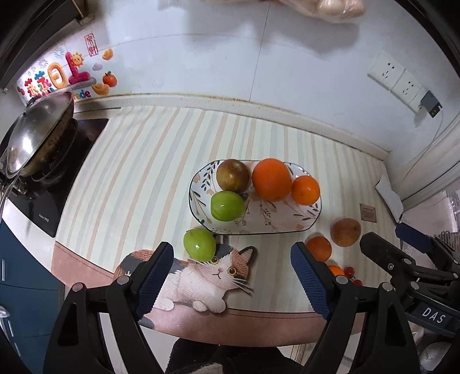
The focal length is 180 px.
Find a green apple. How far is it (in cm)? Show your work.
Pixel: (198, 240)
Opposite edges: (183, 244), (216, 244)
Span in pixels = 216 - 183 = 33 px
Actual span: about 5.5 cm
Distance from the camera = focal length * actual span / span in pixels = 180 * 5.5 / 33 = 30.0 cm
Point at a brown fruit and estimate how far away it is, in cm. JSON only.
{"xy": [345, 231], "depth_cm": 30.3}
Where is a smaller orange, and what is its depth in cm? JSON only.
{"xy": [305, 187], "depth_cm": 32.5}
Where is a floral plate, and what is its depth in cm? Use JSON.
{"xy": [262, 217], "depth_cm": 34.8}
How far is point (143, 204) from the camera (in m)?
0.344
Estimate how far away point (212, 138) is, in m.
0.429
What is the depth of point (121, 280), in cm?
6.8
